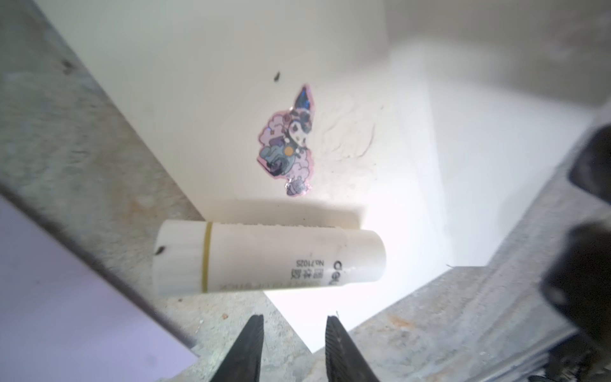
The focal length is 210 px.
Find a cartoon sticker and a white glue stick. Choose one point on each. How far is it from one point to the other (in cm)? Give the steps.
Cartoon sticker: at (290, 142), depth ≈ 8.8 cm
White glue stick: at (264, 261), depth ≈ 7.7 cm
Difference across the image ≈ 4.4 cm
Depth difference = 8.8 - 7.7 = 1.1 cm
Distance = √(difference across the image² + depth difference²) = √(4.4² + 1.1²) = 4.5 cm
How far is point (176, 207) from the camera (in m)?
0.09
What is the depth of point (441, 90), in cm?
9.6
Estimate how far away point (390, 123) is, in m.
0.10
